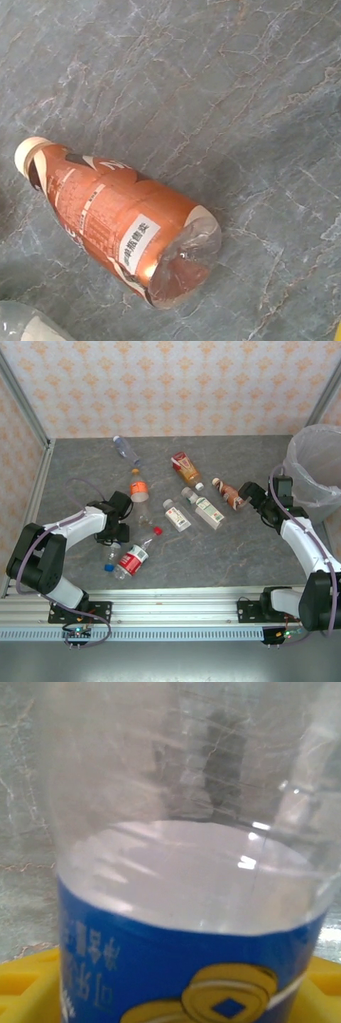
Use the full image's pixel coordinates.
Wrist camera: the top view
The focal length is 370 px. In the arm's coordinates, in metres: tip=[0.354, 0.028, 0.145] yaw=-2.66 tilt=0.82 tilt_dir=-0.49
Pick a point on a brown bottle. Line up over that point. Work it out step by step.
Brown bottle: at (118, 228)
Spot straight below the gripper: (271, 296)
Gap right in the image ≈ -0.055 m
Gap up in the image ≈ 0.035 m
Image right, in the arm's axes = (cos(yaw), sin(yaw)) = (cos(-2.66), sin(-2.66)) = (-0.886, -0.463)
Image up, in the arm's axes = (-sin(yaw), cos(yaw)) = (0.463, -0.886)
Move = gap right * image right + gap up * image up = -0.055 * (-0.886, -0.463) + 0.035 * (0.463, -0.886) = (0.065, -0.006) m
New position = tip + move = (0.354, 0.028) + (0.065, -0.006) = (0.419, 0.022) m
Distance to move = sqrt(0.065^2 + (-0.006)^2) = 0.065 m
Lined up to begin with (within 0.02 m)? 0.065 >= 0.02, so no
